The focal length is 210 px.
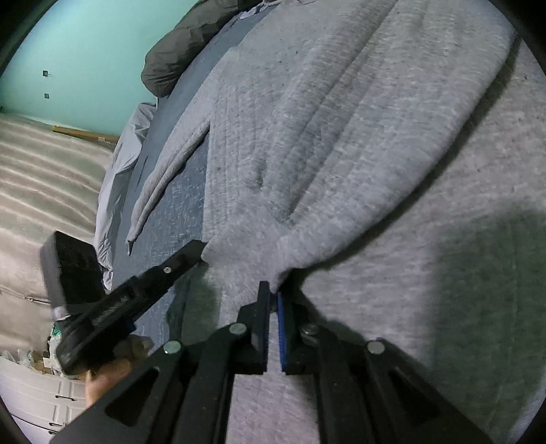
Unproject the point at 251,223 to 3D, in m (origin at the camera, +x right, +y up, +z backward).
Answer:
(-0.014, 0.007, -0.133)

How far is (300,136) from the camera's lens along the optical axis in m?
0.11

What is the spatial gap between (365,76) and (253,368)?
15.4 centimetres

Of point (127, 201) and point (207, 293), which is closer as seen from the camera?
point (207, 293)

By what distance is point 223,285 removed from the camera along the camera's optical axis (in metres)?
0.15

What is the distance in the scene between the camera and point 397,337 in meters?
0.07

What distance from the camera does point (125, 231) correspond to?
60.5 centimetres

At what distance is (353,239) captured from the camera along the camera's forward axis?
89 millimetres

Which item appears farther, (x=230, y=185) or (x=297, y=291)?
(x=230, y=185)

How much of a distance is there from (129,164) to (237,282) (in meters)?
1.08

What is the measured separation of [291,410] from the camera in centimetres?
8.6

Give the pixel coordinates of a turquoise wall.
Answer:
(85, 68)

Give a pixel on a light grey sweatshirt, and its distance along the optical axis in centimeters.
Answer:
[341, 137], 9.9 centimeters

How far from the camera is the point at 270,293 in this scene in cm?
11.2

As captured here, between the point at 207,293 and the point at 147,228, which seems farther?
the point at 147,228

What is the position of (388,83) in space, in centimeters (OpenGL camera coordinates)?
(6.2, 8.1, -7.8)

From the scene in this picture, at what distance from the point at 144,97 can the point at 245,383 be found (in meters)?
1.64

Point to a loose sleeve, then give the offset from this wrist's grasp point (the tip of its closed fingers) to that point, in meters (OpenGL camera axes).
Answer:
(164, 184), offset (-0.193, 0.123, -0.197)

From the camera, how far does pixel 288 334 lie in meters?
0.08

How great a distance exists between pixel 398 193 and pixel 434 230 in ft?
0.07
